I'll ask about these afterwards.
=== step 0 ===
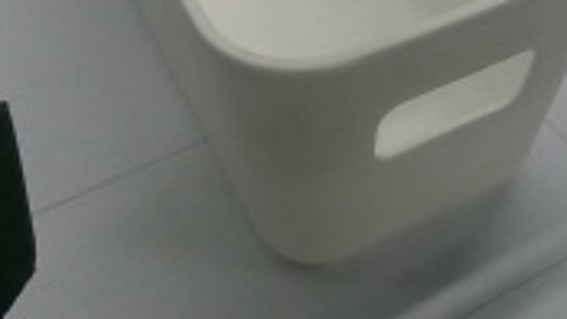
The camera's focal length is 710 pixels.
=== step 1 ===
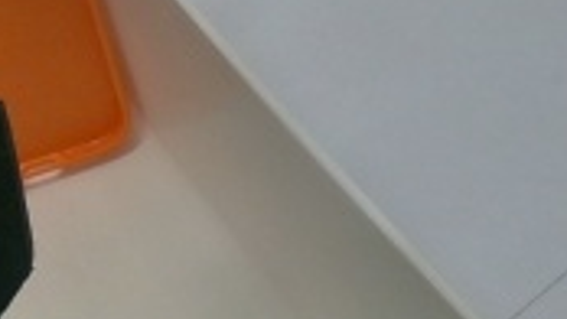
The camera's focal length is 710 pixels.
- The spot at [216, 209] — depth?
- The camera is 25.6 centimetres from the spot at [216, 209].
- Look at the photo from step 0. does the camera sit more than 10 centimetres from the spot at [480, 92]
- Yes.
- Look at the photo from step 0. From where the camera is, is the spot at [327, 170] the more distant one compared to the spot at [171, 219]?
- No.
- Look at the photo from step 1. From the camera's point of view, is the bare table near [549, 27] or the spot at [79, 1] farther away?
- My answer is the bare table near [549, 27].
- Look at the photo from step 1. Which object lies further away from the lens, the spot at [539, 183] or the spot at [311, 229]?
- The spot at [539, 183] is more distant.
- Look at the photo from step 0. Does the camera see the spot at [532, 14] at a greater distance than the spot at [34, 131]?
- No.
